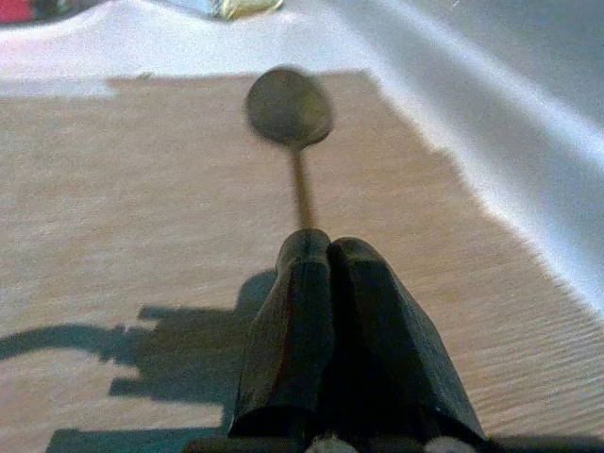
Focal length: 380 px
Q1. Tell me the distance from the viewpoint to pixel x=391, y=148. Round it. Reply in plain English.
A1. The distance from the camera to pixel x=391, y=148 comes out to 7 inches.

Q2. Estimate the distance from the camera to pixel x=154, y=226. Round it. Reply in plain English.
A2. The camera is separated from pixel x=154, y=226 by 5 inches.

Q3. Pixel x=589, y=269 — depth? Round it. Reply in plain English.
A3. Pixel x=589, y=269 lies at roughly 5 inches from the camera.

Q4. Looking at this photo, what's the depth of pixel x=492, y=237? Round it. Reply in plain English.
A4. Pixel x=492, y=237 appears at a camera distance of 6 inches.

